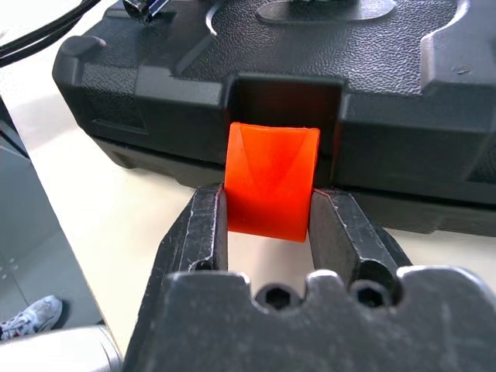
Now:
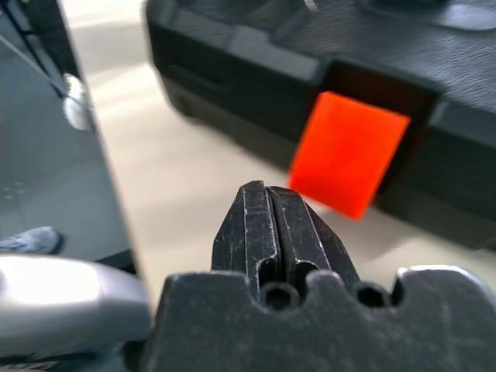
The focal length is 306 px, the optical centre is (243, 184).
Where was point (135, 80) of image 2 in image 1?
[77, 138]
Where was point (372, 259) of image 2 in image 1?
hidden
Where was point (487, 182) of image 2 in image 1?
[414, 162]
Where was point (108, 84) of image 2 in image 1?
[50, 149]
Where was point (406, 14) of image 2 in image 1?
[304, 16]
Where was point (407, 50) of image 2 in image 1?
[307, 52]
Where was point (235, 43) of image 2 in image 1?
[141, 84]
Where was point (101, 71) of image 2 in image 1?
[42, 137]
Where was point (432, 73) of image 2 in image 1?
[332, 68]
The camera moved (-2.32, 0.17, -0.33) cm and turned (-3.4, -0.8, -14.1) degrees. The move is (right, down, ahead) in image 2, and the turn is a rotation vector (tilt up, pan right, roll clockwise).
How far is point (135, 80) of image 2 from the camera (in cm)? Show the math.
Same point in image 1: (77, 138)
Lens distortion: small
Corrected for the turn = (77, 138) rotated by (3.4, 0.8, 14.1) degrees = (99, 81)
Shift in x = 99 - 135 = -36 px
Pixels from centre = 99 - 243 = -144 px
Depth = (focal length × move right - pixels from centre × move ahead) / shift = (306 × (-2.32) - (-144) × (-0.33)) / (-36) = (-709.92 - 47.52) / (-36) = -757.44 / (-36) = 21.0 cm
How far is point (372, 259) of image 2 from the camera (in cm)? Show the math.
Same point in image 1: hidden, so can't triangulate
Depth by eye ≈ 11.9 cm
